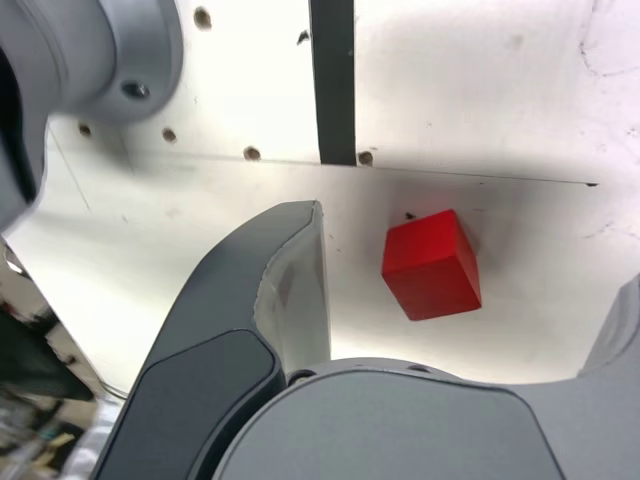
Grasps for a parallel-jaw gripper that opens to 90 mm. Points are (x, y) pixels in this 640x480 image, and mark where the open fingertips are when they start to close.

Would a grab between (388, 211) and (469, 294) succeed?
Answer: Yes

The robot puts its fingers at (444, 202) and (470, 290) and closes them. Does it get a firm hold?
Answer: Yes

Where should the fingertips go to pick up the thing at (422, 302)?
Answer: [[374, 268], [496, 242]]

